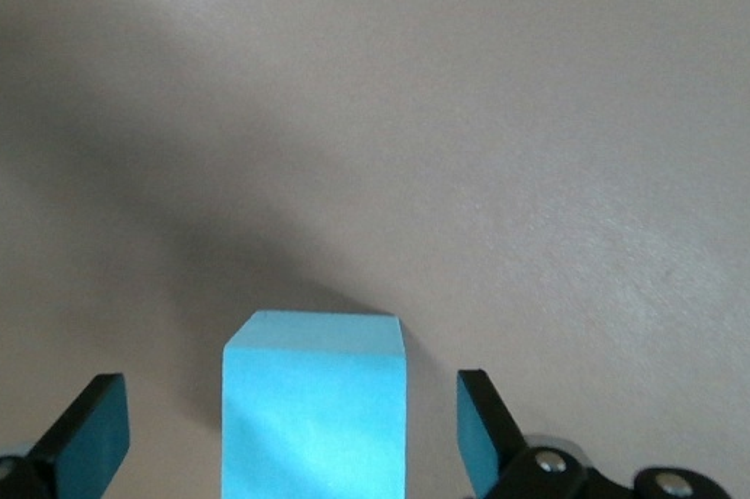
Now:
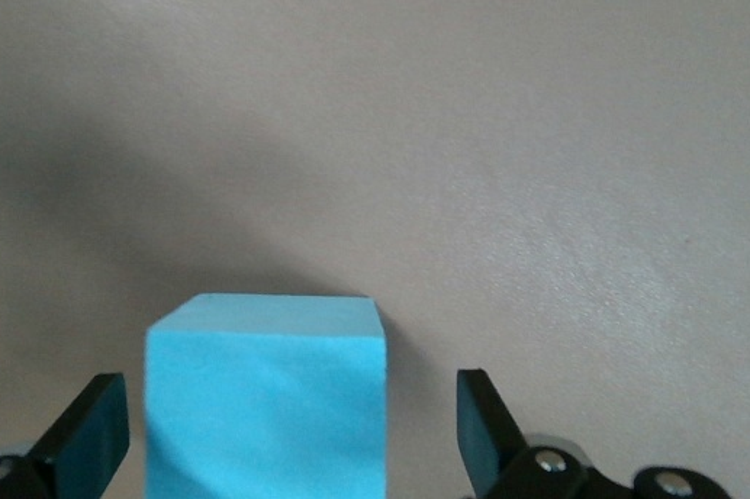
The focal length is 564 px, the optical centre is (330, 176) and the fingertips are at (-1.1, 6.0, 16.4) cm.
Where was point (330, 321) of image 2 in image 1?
[362, 339]
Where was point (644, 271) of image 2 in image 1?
[630, 298]
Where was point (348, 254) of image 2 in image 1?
[378, 276]
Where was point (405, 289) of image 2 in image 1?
[425, 307]
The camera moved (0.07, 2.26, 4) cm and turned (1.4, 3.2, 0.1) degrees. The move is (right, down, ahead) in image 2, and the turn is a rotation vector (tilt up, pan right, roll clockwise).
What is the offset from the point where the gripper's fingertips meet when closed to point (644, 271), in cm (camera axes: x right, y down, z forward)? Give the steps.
Match in image 1: (630, 298)
Lens distortion: small
Without the rotation = (630, 298) rotated by (-1.4, -3.2, -0.1) degrees = (592, 308)
Parallax in x = 592 − 644 = -52 px
Pixels from centre = 592 − 330 = 262 px
Depth = (focal length × move right − pixels from centre × move ahead) ÷ parallax = (564 × 0.07 − 262 × 4) ÷ (-52) = (39.48 − 1048) ÷ (-52) = -1008.52 ÷ (-52) = 19.4 cm
Right of the camera ≈ 11.0 cm
Down from the camera ≈ 3.3 cm
Offset = (right, down, depth) − fingertips = (11.0, 3.3, 19.4) − (-1.1, 6.0, 16.4) = (12.1, -2.7, 3.0) cm
Between the fingers? no
